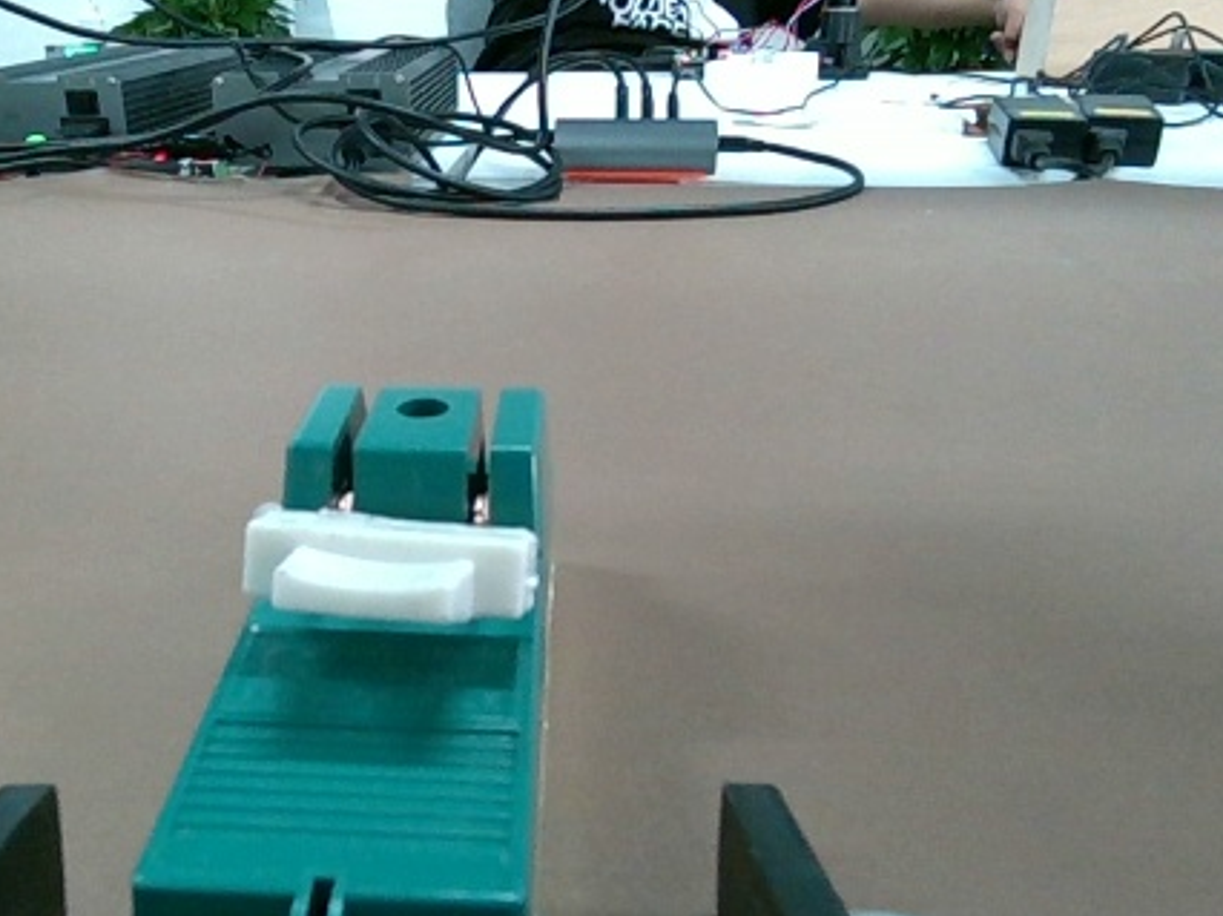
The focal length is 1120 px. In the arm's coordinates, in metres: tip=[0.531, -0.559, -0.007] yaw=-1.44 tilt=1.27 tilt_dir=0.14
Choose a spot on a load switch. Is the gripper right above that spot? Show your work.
Load switch: at (366, 762)
Spot straight below the gripper: (414, 849)
Error right in the image: about -0.003 m
Error up in the image: about -0.018 m, ignoring height (the point only appears above the landing spot because of the viewpoint)
Image right, in the arm's axes = (cos(yaw), sin(yaw)) = (cos(-1.44), sin(-1.44)) = (0.130, -0.991)
Image up, in the arm's axes = (-sin(yaw), cos(yaw)) = (0.991, 0.130)
Move = error right * image right + error up * image up = -0.003 * (0.130, -0.991) + (-0.018) * (0.991, 0.130) = (-0.018, 0.001) m
Goal = tip + move = (0.531, -0.559) + (-0.018, 0.001) = (0.513, -0.558) m
Length of the move = sqrt((-0.018)^2 + 0.001^2) = 0.018 m
Lined up (within 0.02 m)? 0.018 < 0.02, so yes
